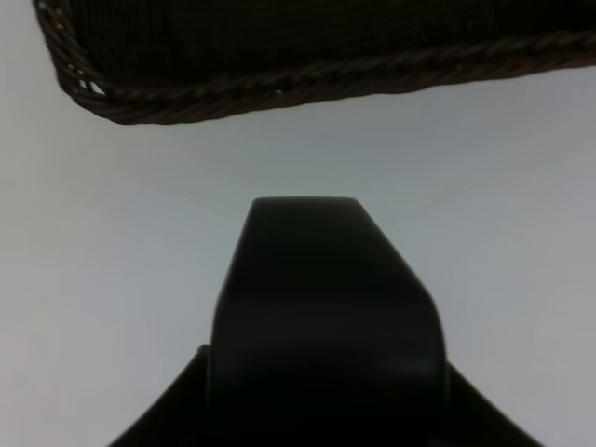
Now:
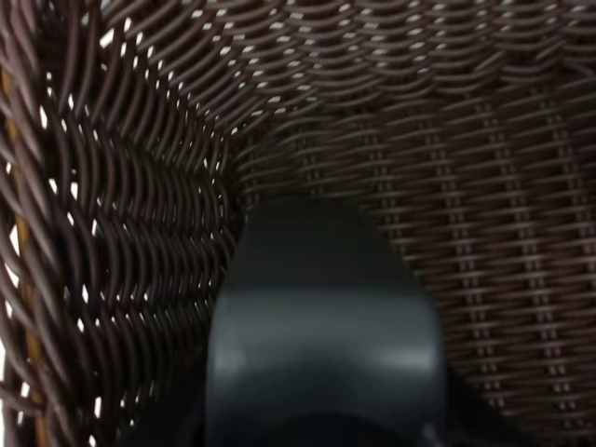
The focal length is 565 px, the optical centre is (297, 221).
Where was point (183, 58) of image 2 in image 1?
out of view
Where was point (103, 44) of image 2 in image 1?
out of view
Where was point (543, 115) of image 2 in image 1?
out of view
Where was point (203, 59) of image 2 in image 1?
out of view
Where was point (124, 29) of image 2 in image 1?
out of view
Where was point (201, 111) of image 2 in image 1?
out of view
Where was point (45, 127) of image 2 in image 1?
out of view
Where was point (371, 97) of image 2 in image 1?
out of view
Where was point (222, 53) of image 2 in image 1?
out of view
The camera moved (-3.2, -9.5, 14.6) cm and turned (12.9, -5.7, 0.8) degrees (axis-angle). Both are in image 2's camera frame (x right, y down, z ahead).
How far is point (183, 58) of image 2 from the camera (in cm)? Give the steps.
Match in image 1: out of view, so can't triangulate
Depth ≈ 17.1 cm
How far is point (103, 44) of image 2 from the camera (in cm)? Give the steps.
Match in image 1: out of view, so can't triangulate
Depth ≈ 14.9 cm
